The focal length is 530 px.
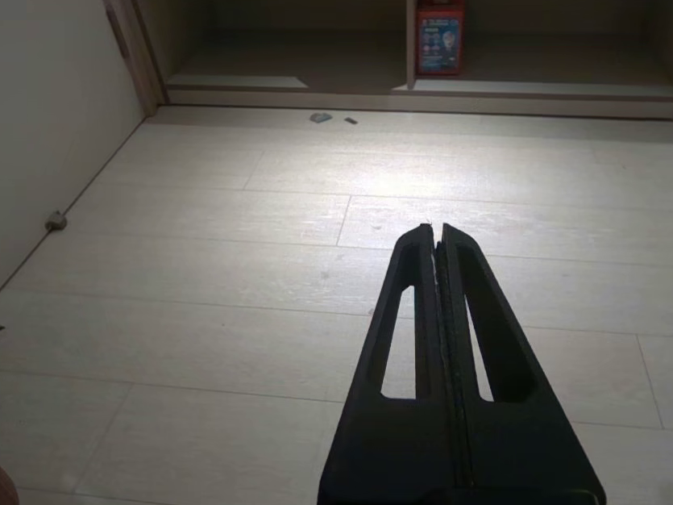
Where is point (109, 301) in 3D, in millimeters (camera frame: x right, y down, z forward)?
(-461, 100, 1126)

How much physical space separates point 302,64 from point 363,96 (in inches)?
11.43

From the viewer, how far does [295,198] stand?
4.322 feet

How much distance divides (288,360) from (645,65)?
4.725 feet

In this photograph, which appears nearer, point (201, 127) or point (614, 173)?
point (614, 173)

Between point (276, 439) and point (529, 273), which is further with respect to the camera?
point (529, 273)

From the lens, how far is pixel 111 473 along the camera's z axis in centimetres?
85.5

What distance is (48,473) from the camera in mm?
871

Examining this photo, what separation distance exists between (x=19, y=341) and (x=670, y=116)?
5.681 feet

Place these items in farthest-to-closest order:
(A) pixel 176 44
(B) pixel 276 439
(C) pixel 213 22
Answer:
(C) pixel 213 22 > (A) pixel 176 44 > (B) pixel 276 439

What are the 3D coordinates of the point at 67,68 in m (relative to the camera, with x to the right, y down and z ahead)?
(-0.656, -0.454, 1.369)

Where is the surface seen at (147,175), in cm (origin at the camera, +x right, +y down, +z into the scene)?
(-49.7, -20.6, 145.8)

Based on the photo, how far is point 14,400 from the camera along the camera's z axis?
982mm

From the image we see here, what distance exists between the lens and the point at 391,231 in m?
1.175

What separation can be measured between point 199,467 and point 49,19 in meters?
1.098

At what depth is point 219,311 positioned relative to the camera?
1070 mm

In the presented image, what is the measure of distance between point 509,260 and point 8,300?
1.058m

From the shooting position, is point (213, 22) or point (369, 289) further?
point (213, 22)

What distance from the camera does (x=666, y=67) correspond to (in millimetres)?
1506

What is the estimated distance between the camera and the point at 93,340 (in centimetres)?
105.6

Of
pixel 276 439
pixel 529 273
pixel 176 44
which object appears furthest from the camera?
pixel 176 44

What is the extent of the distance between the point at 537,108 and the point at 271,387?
1.136 meters

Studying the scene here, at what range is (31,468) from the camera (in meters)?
0.882
